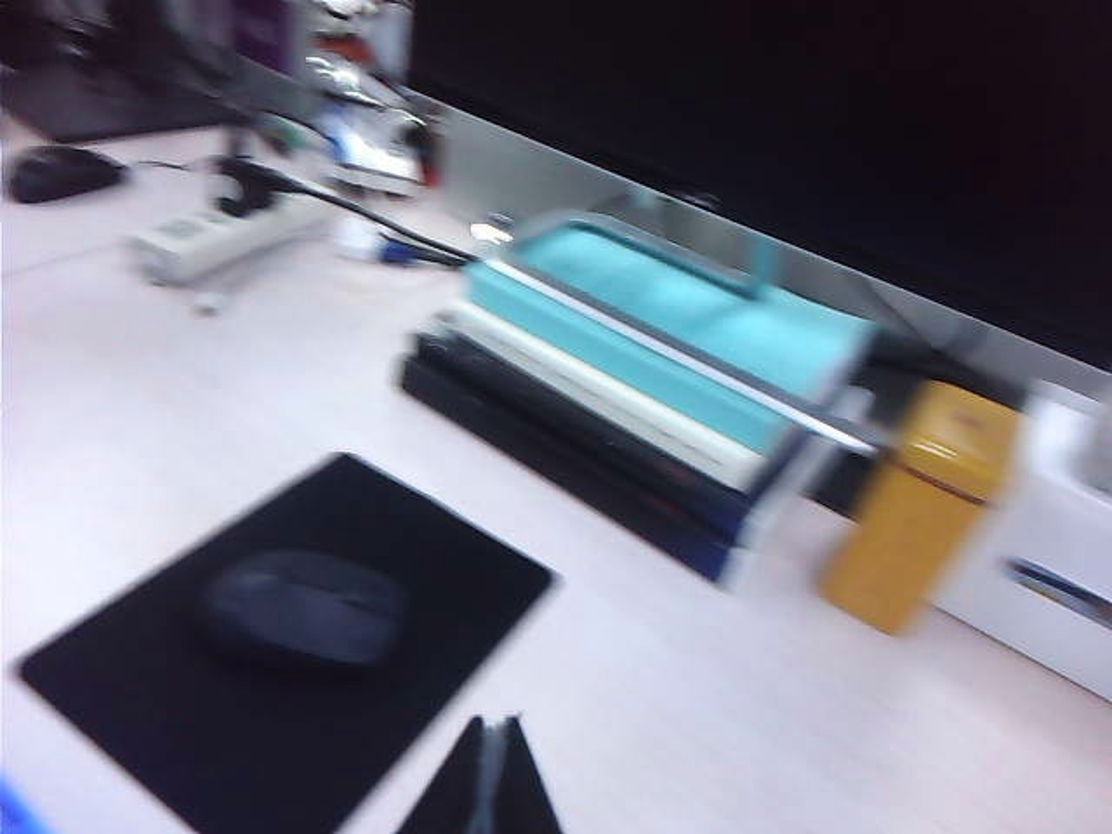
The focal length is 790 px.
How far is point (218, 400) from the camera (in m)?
0.558
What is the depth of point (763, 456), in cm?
49.8
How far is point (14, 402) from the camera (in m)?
0.523
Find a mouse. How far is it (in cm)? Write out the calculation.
Location: (299, 608)
Edge pixels: (293, 660), (315, 553)
Apparent size = √((315 − 293)² + (660 − 553)²) = 109 px
True size ≈ 5.5 cm
Depth = focal length × true size ÷ apparent size = 790 × 5.5 ÷ 109 = 39.9 cm
